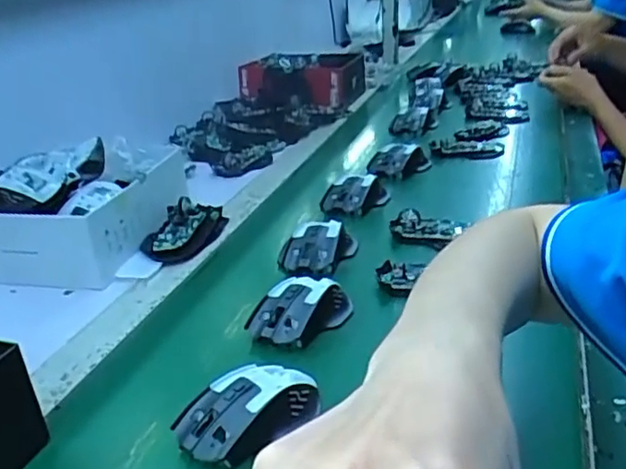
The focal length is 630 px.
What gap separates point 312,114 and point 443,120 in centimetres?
25.1

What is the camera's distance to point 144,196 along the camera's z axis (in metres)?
0.766

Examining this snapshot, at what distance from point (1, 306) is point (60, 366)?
0.198 meters

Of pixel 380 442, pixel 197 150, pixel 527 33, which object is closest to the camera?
pixel 380 442

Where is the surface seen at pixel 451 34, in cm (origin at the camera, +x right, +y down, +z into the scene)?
(53.6, -77.5, 245.2)

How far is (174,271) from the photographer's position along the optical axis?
0.715 metres

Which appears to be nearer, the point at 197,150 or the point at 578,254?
the point at 578,254

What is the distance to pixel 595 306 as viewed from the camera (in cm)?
32.2

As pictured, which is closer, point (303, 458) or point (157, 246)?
point (303, 458)

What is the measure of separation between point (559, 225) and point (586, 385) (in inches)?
8.38

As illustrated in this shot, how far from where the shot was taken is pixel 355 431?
0.575 feet

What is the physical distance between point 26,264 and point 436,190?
1.823 ft

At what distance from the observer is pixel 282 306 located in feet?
1.859

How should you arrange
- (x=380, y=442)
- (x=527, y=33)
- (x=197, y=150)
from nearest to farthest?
(x=380, y=442), (x=197, y=150), (x=527, y=33)

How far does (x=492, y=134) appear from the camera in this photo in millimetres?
1072

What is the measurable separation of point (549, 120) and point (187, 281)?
799 mm

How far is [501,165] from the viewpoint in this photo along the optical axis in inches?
38.79

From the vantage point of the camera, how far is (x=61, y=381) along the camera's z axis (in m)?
0.537

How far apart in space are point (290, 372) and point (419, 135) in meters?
0.705

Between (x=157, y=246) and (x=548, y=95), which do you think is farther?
(x=548, y=95)

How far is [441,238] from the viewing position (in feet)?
2.377

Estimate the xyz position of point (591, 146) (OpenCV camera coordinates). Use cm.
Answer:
(43.9, -13.9, 99.1)

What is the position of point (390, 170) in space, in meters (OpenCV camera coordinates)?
(0.113, -0.094, 0.918)
